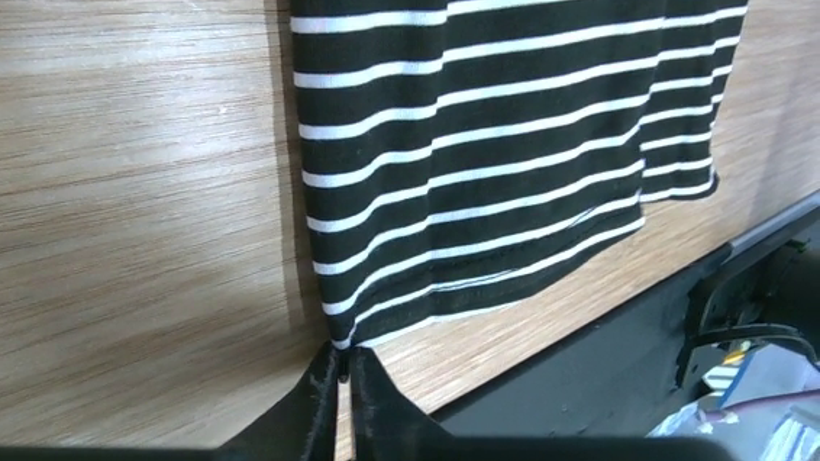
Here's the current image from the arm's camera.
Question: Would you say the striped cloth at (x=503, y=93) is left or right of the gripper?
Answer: Right

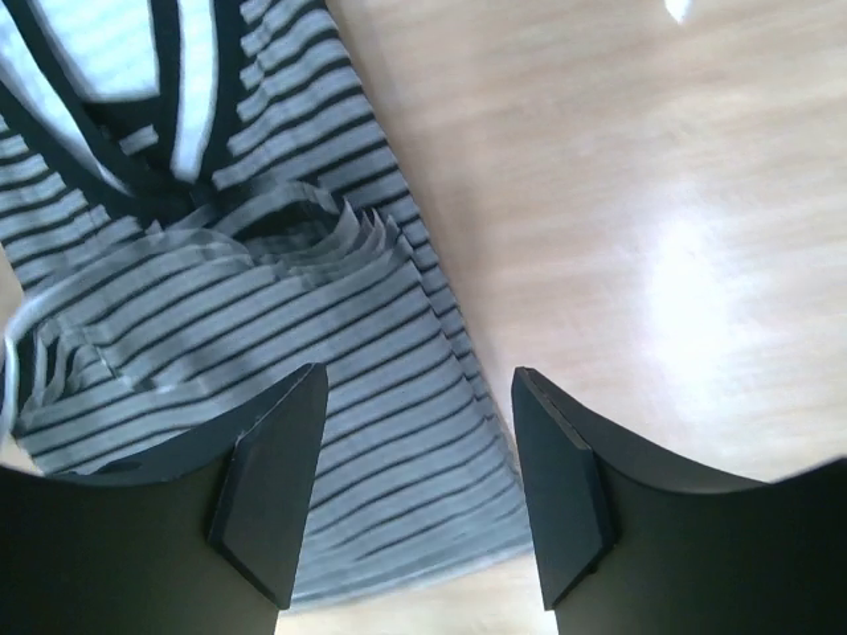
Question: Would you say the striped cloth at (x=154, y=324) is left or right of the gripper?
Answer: Left

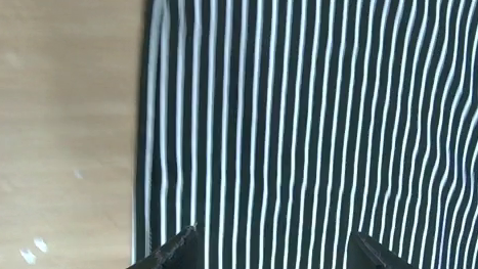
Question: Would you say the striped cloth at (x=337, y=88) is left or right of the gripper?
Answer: Right

